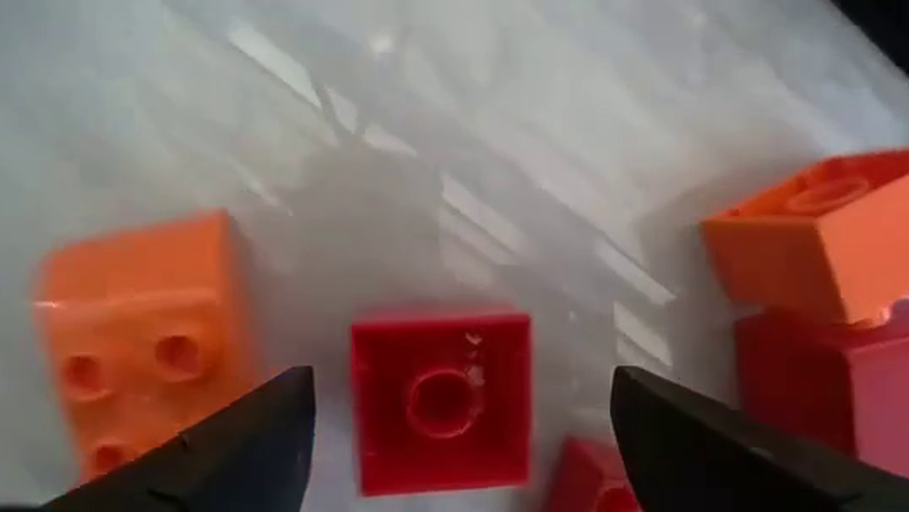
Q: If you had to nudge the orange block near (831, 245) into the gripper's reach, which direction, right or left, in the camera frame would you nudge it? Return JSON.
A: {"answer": "left"}
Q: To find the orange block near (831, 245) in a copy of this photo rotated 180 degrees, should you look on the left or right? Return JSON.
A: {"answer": "left"}
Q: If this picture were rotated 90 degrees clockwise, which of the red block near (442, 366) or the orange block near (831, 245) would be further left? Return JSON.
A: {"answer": "the red block"}
